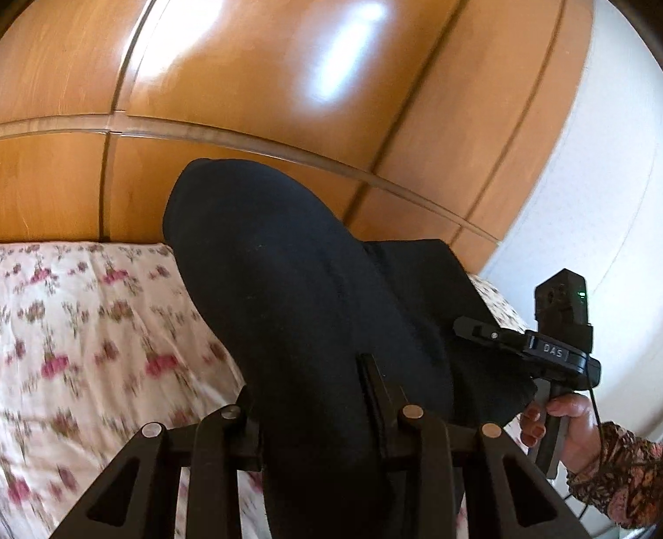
Query: camera to the wooden wardrobe at pixel (260,91) distance pls
Report lengths in cm. Return JSON.
Result: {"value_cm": 26.5}
Query: camera to the spot at (506,99) distance pls
Report lengths in cm. Return JSON.
Result: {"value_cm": 43.2}
Query: camera to the spot at (280,58) distance pls
Report lengths in cm. Return JSON.
Result: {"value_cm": 24.3}
Query: camera to the spot at (210,483) distance pls
Report lengths in cm. Return JSON.
Result: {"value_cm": 4.5}
Query: camera to the spot at (352,170) distance pls
Report lengths in cm. Return JSON.
Result: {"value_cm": 40.7}
